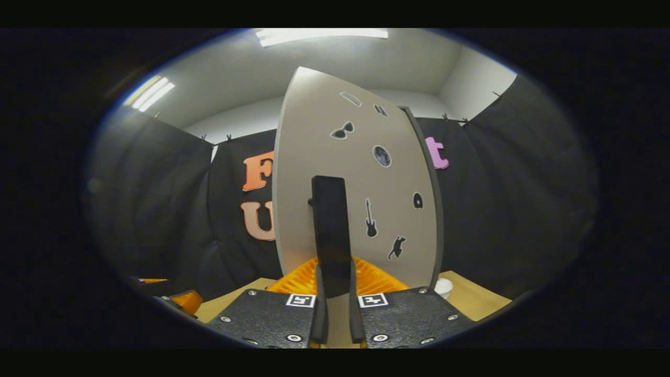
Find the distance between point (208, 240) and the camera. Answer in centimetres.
About 68.7 centimetres.
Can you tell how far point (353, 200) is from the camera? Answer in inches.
Close to 6.4 inches.
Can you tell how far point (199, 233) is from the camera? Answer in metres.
The camera is 0.673 metres from point (199, 233).
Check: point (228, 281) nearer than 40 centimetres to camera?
No.
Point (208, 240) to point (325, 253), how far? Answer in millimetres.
933 millimetres
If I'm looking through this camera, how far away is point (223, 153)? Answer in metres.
It's 0.807 metres away.
